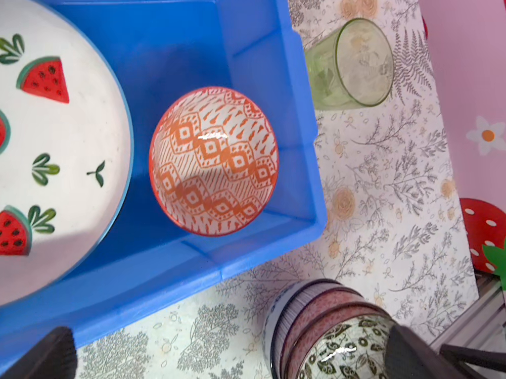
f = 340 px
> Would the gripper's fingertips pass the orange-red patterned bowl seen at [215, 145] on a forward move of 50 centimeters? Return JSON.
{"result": true}
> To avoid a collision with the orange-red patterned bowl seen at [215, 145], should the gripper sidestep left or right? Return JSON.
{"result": "right"}
